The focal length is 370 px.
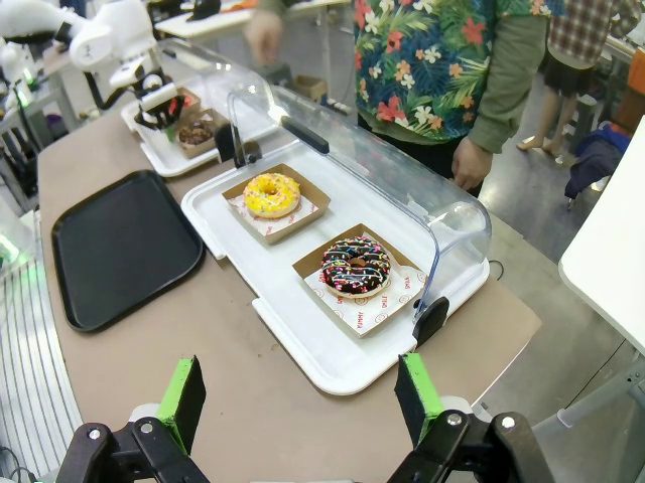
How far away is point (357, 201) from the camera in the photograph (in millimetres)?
594

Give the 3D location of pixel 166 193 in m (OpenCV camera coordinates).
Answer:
(-0.293, -0.103, 0.637)

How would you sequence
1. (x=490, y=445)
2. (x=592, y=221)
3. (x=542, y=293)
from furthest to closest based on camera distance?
(x=542, y=293) > (x=592, y=221) > (x=490, y=445)

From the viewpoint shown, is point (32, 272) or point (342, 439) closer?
point (342, 439)

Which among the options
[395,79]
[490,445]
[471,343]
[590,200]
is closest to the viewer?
[490,445]

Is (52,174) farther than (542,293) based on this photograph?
No

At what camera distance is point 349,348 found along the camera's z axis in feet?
1.42

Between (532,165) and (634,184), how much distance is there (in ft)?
4.73

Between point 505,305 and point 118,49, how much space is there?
0.80 metres

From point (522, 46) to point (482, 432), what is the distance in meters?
0.62

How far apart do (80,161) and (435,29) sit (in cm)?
85.9

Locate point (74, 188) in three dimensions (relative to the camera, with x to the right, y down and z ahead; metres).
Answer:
(-0.574, -0.138, 0.698)

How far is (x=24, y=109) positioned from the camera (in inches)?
70.46

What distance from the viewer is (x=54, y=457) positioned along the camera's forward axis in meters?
0.46

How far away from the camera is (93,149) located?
0.80m

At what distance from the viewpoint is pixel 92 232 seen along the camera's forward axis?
597mm

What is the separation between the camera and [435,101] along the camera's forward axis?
63.0 centimetres

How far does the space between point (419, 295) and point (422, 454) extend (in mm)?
407

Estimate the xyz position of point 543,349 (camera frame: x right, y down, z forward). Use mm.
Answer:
(806, 370, 1132)

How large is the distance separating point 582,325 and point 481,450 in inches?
58.24

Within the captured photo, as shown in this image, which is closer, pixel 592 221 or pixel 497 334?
pixel 497 334

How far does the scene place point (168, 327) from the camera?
0.47m

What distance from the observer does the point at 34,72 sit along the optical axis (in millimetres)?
2127
